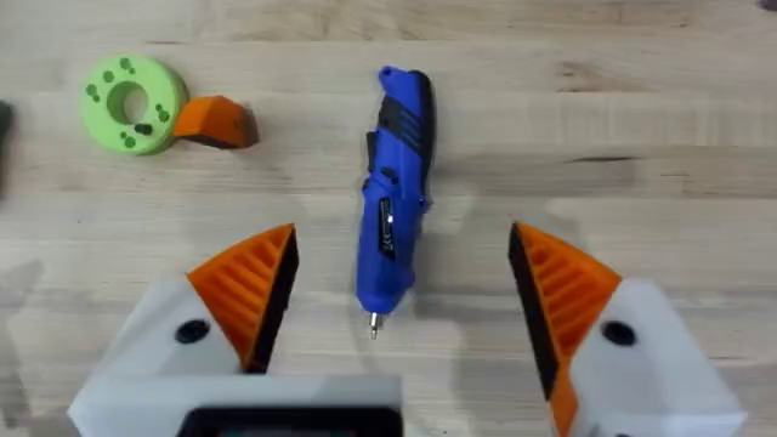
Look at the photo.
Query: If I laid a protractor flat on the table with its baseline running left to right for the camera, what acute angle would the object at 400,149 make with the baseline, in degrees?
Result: 84
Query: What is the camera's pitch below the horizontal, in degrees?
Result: 85
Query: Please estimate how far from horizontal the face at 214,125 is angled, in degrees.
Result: 86
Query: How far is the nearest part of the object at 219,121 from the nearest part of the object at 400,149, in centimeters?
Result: 10
